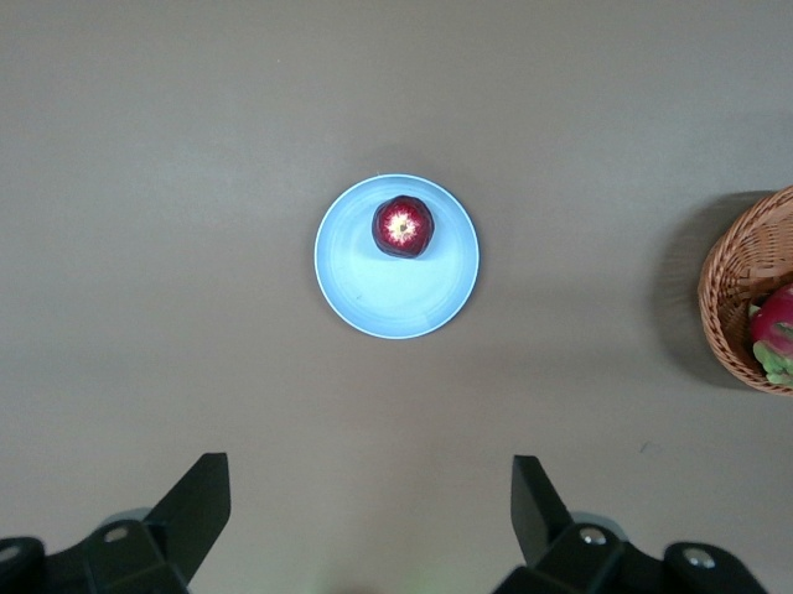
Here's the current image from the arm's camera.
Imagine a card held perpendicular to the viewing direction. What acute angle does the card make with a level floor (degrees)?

9 deg.

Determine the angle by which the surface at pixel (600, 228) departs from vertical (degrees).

90 deg.

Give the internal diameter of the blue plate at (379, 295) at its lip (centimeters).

18.9 centimetres.

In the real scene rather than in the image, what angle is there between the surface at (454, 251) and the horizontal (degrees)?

16 deg.

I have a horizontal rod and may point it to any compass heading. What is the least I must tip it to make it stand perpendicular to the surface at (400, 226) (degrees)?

88 deg.

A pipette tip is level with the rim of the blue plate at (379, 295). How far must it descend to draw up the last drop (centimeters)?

1.9 centimetres.

